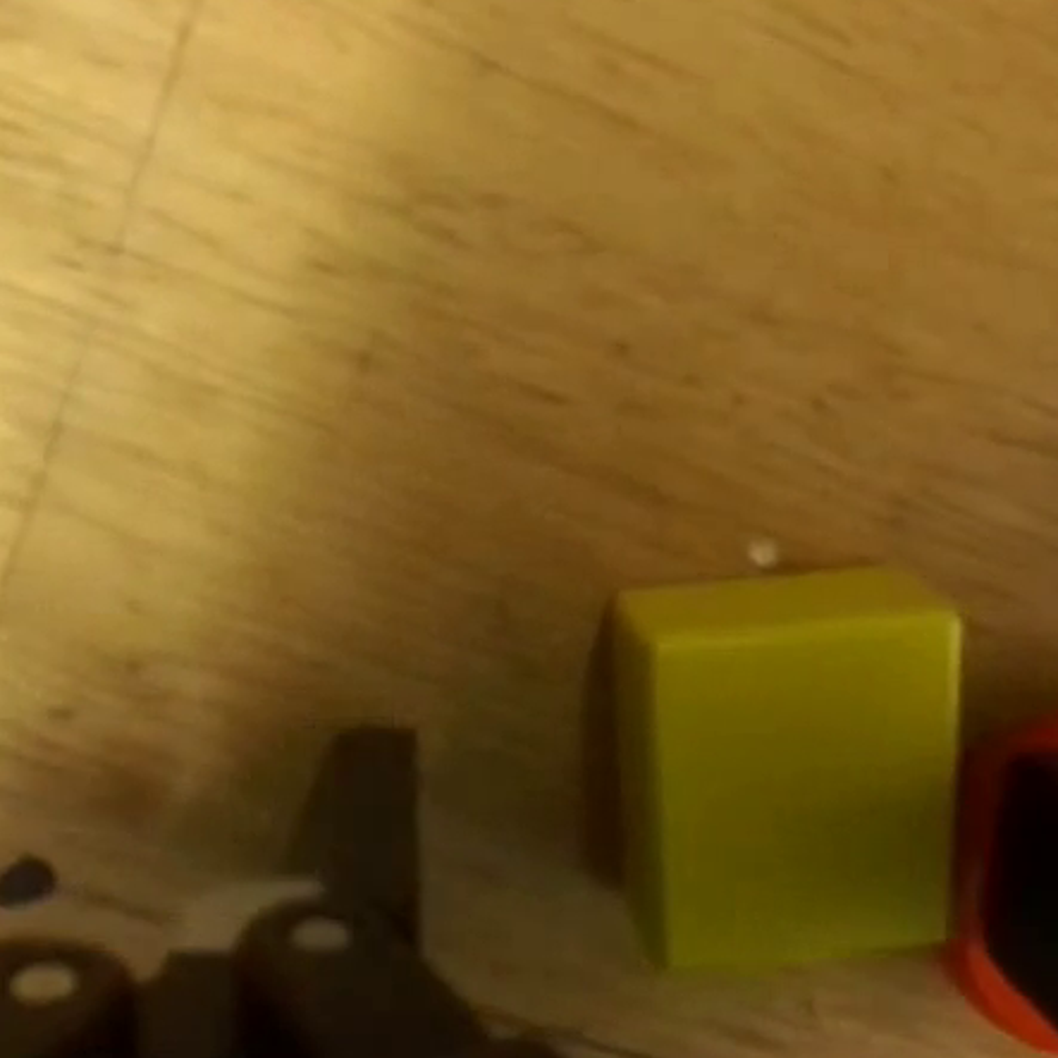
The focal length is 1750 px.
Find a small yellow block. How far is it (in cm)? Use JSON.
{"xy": [789, 674], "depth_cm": 14.9}
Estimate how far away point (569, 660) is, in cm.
16.4
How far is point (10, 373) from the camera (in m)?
0.151
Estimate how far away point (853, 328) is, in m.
0.156
